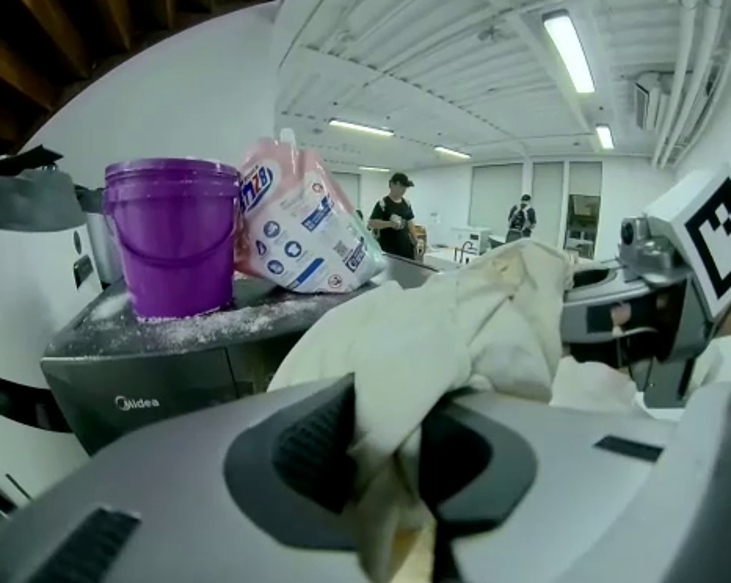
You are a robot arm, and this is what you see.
At what distance from the camera does the point at (370, 65) appear (metres)? Roughly is fine.
1.85
What's the straight distance from the point at (251, 104) over to the point at (388, 88) (metres)? Roughly is fine.
2.02
Roughly how far is the point at (187, 184) from the point at (370, 65) in the actual scene (metres)? Roughly is fine.
2.86
Roughly how far is the point at (352, 254) from the point at (193, 270) in the actual scene (metres)? Roughly is fine.
0.20
Between the point at (251, 104) and the point at (193, 270), which is nearer the lens?
point at (193, 270)
is the point at (187, 184) closer than 0.1 metres to the camera
(yes/no)
No
